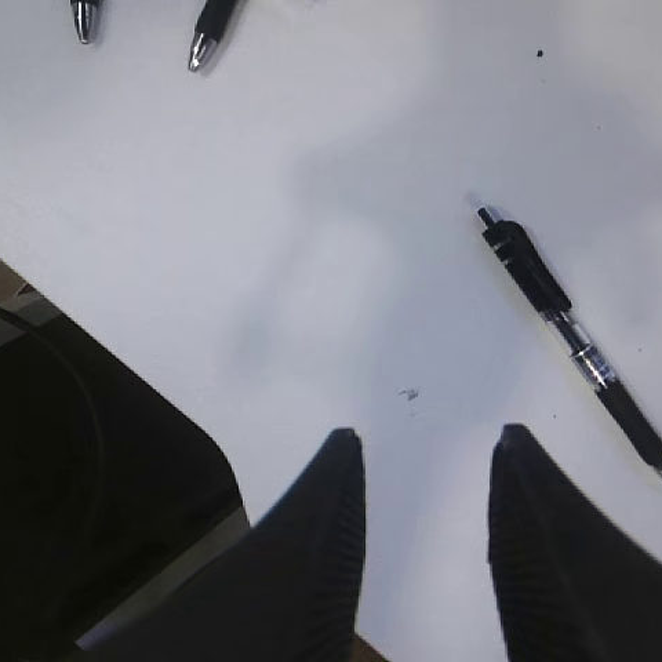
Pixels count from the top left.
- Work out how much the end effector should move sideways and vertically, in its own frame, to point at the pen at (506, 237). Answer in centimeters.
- Right by 4.0 cm and down by 2.0 cm
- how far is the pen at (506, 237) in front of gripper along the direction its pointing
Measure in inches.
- 6.9 in
